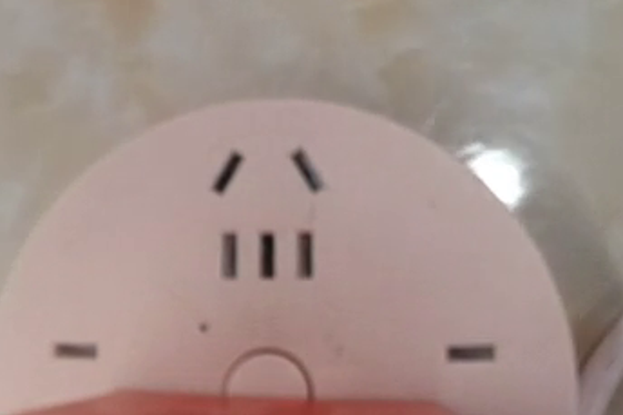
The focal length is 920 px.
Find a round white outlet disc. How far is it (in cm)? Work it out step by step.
Pixel: (305, 232)
Opposite edges: (34, 230), (572, 356)
Span in the image = sqrt((572 - 34)**2 + (356 - 230)**2) = 553 px
True span ~ 9.2 cm
Distance = focal length * true span / span in the image = 920 * 9.2 / 553 = 15.3 cm
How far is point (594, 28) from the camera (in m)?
0.179
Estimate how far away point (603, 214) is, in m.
0.170
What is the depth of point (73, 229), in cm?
15.6
